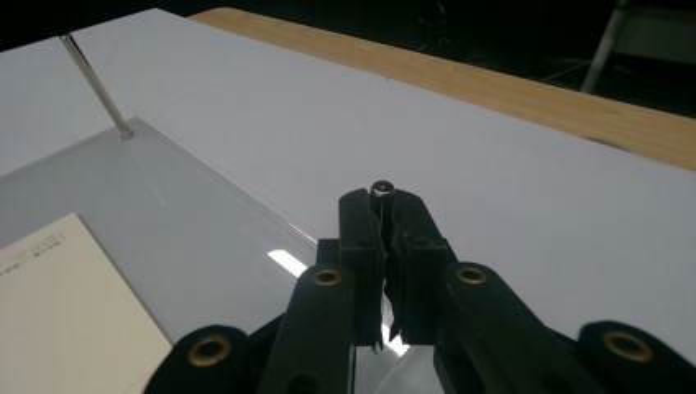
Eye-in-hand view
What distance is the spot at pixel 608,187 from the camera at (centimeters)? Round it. ~19 centimeters
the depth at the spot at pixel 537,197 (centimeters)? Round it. ~18 centimeters
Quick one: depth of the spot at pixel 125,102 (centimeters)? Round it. ~29 centimeters
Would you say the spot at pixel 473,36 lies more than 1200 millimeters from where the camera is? yes
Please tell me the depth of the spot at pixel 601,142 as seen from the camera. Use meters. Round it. ~0.25 meters
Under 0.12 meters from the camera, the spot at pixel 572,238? no
